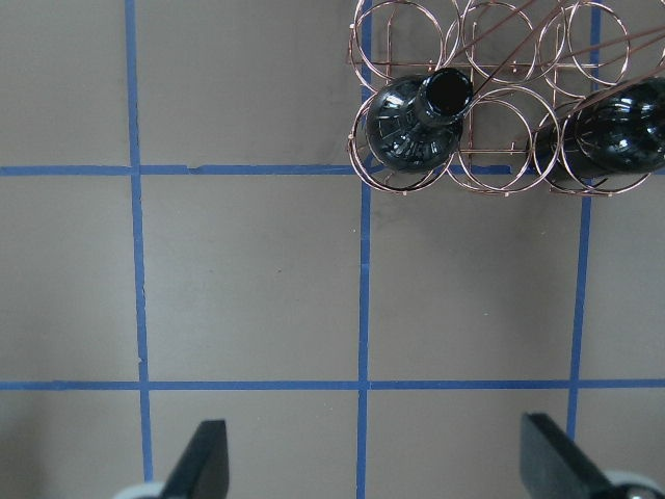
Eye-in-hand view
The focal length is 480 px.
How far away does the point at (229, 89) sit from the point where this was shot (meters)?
0.499 m from the camera.

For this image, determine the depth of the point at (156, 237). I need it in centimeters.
The point at (156, 237) sits about 51.8 cm away.

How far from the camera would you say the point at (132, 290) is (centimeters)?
It's 52.5 cm away.

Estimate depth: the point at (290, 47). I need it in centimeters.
Depth: 49.5 cm.

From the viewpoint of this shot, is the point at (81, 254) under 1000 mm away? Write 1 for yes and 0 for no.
1

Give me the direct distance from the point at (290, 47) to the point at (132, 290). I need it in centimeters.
Estimated: 31.0 cm.

